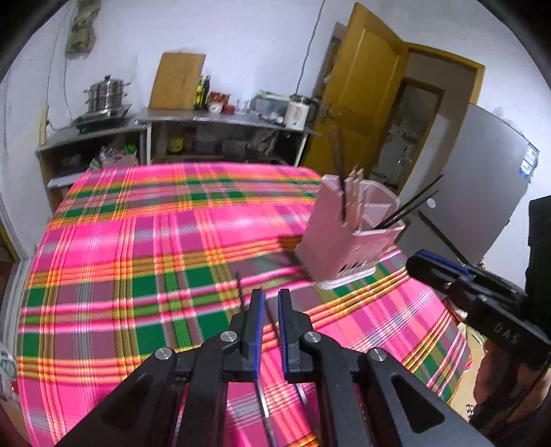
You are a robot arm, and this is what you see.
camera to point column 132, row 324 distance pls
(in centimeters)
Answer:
about 19.3 centimeters
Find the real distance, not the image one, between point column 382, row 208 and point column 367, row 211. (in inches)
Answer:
about 1.7 inches
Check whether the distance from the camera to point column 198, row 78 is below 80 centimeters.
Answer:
no
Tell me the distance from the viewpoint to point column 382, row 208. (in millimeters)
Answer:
about 327 millimeters
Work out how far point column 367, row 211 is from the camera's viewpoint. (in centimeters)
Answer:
about 31.0 centimeters
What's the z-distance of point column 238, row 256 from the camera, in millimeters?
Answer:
about 321 millimeters
